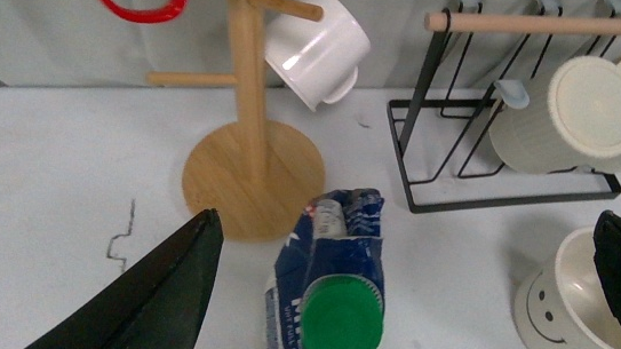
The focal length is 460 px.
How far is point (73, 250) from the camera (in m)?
0.36
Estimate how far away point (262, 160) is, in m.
0.38
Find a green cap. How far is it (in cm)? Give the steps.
Position in the image: (341, 306)
Opposite edges: (302, 330), (382, 330)
Size in pixels = 382 - 302 = 80 px
Real size ≈ 2.8 cm
Depth = focal length × real size / size in pixels = 460 × 2.8 / 80 = 16.1 cm
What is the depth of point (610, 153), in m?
0.31
